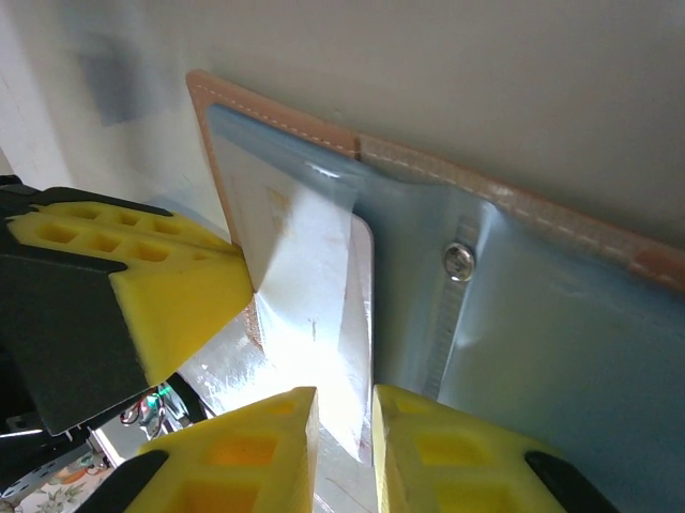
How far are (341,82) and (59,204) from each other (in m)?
0.107

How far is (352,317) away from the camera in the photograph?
0.343 ft

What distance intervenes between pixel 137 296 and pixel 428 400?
0.075 meters

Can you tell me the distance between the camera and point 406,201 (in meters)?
0.078

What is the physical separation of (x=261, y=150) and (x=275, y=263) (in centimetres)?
3.4

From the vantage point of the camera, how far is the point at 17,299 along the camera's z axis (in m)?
0.101

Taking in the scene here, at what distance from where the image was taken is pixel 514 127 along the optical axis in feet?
0.194

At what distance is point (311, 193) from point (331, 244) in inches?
0.48

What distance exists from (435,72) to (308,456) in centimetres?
6.8

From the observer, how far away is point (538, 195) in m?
0.061

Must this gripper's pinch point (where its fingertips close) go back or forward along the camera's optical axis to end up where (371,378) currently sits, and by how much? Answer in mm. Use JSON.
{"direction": "forward", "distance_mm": 18}

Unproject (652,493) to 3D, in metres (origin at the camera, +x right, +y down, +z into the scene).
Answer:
(0.051, 0.039, 0.068)

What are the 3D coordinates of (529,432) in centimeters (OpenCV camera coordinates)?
(3.7, 3.4, 8.1)

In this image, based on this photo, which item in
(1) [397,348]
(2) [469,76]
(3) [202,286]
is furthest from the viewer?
(3) [202,286]

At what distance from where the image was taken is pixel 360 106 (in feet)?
0.254

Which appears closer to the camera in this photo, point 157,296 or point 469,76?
point 469,76

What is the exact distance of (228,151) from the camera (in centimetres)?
11.2

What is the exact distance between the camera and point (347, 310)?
0.343 ft

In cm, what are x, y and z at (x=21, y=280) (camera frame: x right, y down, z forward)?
(-7.6, 0.6, 9.9)

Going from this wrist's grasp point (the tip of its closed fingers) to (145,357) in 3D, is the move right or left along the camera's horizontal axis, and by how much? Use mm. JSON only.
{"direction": "left", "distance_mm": 54}

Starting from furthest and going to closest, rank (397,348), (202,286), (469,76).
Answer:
(202,286) → (397,348) → (469,76)

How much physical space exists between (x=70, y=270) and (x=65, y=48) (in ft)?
0.426

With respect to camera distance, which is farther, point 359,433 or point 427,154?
point 359,433

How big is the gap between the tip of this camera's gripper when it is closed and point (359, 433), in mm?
47

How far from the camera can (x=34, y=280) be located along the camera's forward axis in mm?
100

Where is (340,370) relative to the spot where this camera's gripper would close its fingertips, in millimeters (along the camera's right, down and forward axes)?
(-1, -1, 28)

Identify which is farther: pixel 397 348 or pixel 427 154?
pixel 397 348
